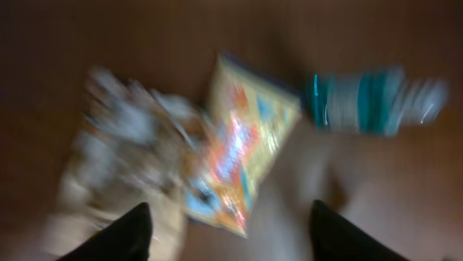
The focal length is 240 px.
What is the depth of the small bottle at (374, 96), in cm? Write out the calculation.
Actual span ~ 8.5 cm
Endpoints: (374, 72), (374, 134)
Span in pixels = 134 - 72 = 62 px
Distance = focal length * actual span / span in pixels = 240 * 8.5 / 62 = 32.9 cm
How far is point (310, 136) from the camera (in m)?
0.413
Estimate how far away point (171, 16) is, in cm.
33.2
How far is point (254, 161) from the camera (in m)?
0.354
